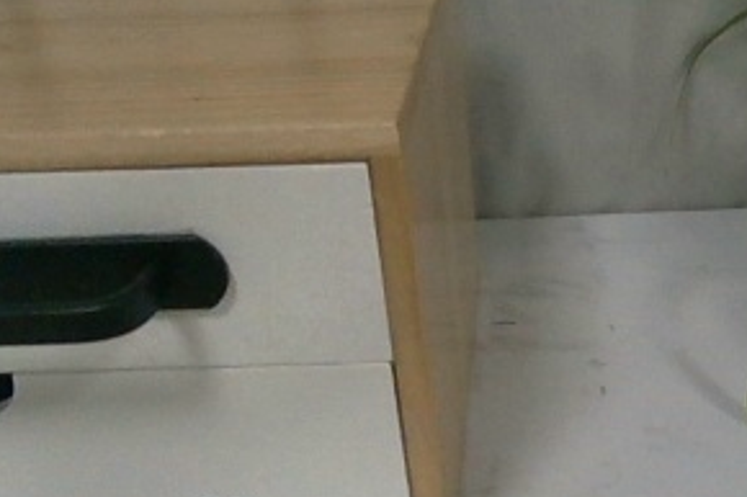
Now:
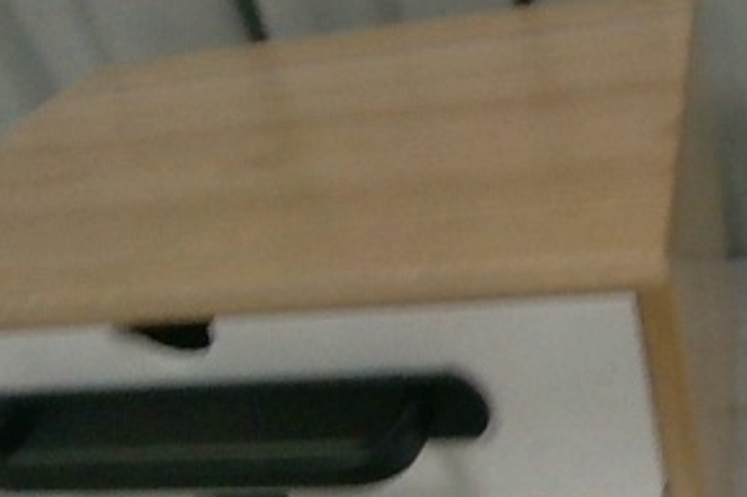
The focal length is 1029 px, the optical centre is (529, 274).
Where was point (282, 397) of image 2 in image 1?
[14, 259]
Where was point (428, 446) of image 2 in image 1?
[164, 314]
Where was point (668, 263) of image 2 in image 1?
[400, 136]
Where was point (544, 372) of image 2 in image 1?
[281, 237]
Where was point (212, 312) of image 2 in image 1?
out of view
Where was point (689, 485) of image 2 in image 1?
[415, 357]
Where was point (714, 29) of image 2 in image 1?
out of view
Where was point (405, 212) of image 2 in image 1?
[153, 89]
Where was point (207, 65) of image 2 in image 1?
out of view
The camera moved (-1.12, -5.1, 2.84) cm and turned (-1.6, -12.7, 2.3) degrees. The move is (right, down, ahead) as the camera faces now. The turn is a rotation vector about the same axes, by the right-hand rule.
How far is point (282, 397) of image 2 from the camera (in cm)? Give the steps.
In image 1: (14, 259)
Lens distortion: small
With the camera's turn undone = (14, 259) rotated by (1.6, 12.7, -2.3) degrees = (274, 247)
Disparity in y = 247 - 397 = -150 px
Pixels from centre = 247 - 274 = -27 px
Depth = (focal length · move down - pixels from centre · move ahead) / disparity = (1029 · (-5.1) - (-27) · 2.84) / (-150) = (-5247.9 - (-76.68)) / (-150) = -5171.22 / (-150) = 34.5 cm
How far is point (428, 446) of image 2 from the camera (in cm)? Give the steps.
In image 1: (164, 314)
Lens distortion: small
With the camera's turn undone = (164, 314) rotated by (1.6, 12.7, -2.3) degrees = (407, 293)
Disparity in y = 293 - 446 = -153 px
Pixels from centre = 293 - 274 = 19 px
Depth = (focal length · move down - pixels from centre · move ahead) / disparity = (1029 · (-5.1) - 19 · 2.84) / (-153) = (-5247.9 - 53.96) / (-153) = -5301.86 / (-153) = 34.7 cm
